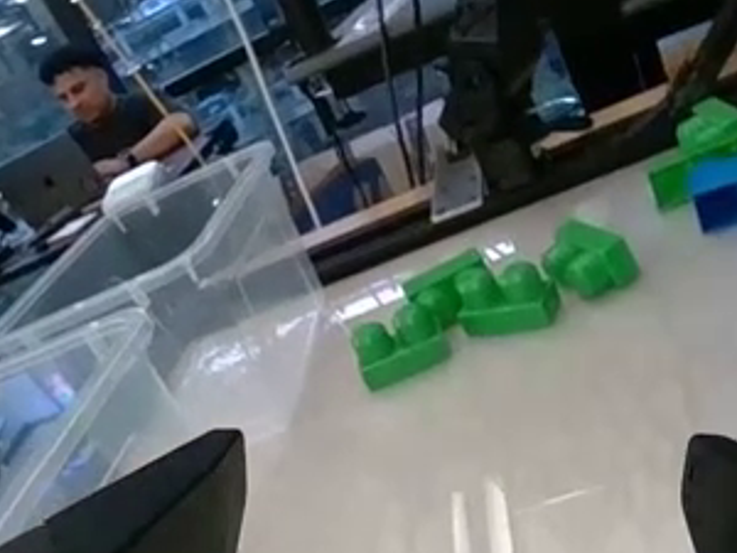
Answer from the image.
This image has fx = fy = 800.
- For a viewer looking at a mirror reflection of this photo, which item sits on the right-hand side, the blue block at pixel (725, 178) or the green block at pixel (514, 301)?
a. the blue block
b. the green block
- b.
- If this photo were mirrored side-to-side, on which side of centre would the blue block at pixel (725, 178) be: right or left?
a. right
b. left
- b.
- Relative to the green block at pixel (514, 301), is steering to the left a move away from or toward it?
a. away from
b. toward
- a.
